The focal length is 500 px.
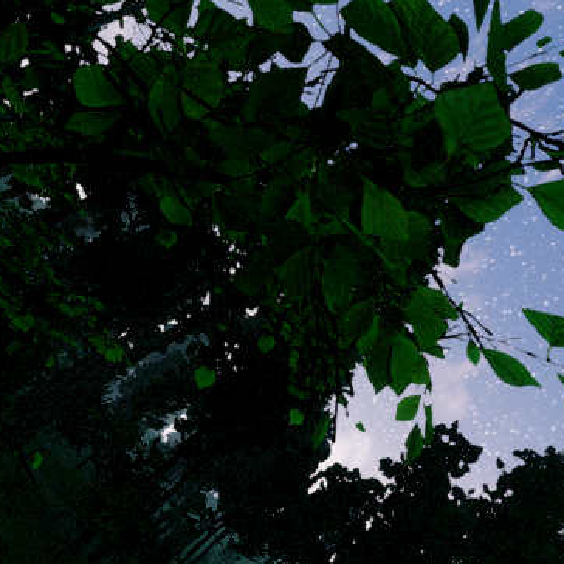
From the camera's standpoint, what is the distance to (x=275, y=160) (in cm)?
301

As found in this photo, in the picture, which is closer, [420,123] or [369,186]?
[369,186]

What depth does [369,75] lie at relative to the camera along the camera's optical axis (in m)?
2.16

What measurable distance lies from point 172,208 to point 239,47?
7.68 ft

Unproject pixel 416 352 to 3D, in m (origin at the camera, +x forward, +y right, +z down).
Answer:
(1.77, 0.47, 0.26)

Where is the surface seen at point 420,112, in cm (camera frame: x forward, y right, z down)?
(244, 62, -76)

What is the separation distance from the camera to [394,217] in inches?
63.6

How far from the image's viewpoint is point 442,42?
191 cm

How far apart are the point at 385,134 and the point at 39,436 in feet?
188

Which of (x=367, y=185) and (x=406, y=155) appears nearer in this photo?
(x=367, y=185)

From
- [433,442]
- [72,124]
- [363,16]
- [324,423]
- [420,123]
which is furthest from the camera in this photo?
[433,442]

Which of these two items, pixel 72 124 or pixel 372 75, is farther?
pixel 72 124

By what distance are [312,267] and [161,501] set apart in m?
42.0

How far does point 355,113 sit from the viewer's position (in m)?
1.45

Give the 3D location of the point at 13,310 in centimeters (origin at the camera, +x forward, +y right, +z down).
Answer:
(679, -382, 42)

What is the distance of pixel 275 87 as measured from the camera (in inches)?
103

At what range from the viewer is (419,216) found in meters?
2.67

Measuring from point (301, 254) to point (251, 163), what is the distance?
1673 millimetres

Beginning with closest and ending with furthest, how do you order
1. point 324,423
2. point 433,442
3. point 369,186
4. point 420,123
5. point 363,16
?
point 369,186, point 363,16, point 324,423, point 420,123, point 433,442

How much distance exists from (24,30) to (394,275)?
1.94 m

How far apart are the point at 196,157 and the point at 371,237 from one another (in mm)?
1480

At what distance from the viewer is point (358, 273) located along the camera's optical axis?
2.07 metres

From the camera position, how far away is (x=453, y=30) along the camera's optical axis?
183 centimetres
